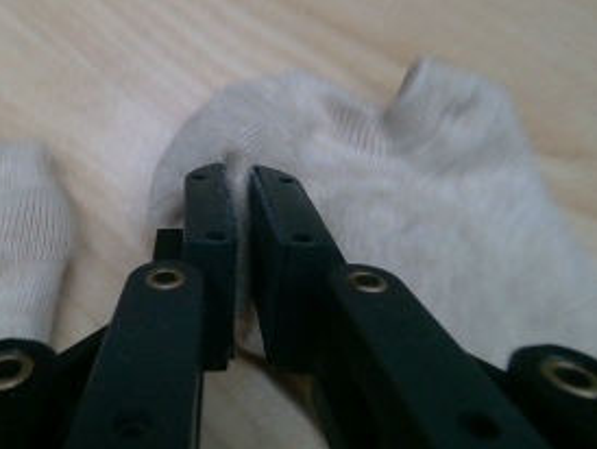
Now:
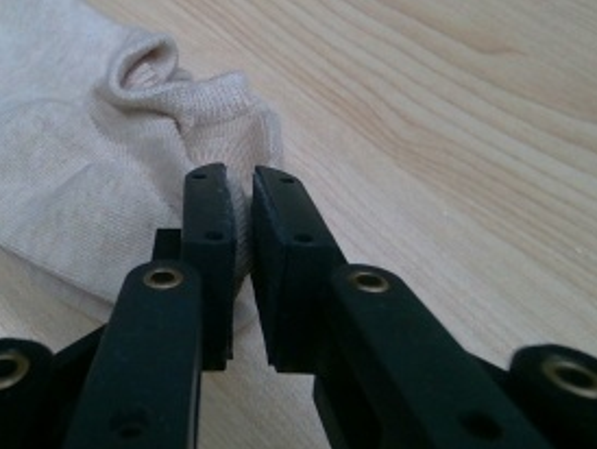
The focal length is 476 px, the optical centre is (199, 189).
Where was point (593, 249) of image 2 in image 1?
[530, 328]
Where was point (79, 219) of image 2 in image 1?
out of view
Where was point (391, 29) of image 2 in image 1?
[293, 39]
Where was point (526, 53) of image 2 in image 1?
[457, 61]
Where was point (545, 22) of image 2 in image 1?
[482, 19]
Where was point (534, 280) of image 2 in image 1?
hidden
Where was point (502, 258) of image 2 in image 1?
hidden
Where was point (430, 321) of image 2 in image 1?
on the gripper
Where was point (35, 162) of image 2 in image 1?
out of view
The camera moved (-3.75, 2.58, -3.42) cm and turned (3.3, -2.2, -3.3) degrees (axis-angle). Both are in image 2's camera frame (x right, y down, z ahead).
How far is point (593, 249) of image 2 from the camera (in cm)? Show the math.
Match in image 1: (530, 328)
Lens distortion: small
Without the rotation = (530, 328) rotated by (-3.3, 2.2, 3.3) degrees = (555, 383)
Parallax in y = 383 - 249 = 134 px
Pixels from centre = 383 - 189 = 194 px
Depth = (focal length × move down - pixels from centre × move ahead) / parallax = (476 × 2.58 - 194 × (-3.42)) / 134 = (1228.08 - (-663.48)) / 134 = 1891.56 / 134 = 14.1 cm
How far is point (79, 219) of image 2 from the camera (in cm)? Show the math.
Match in image 1: out of view, so can't triangulate
Depth by eye ≈ 10.9 cm
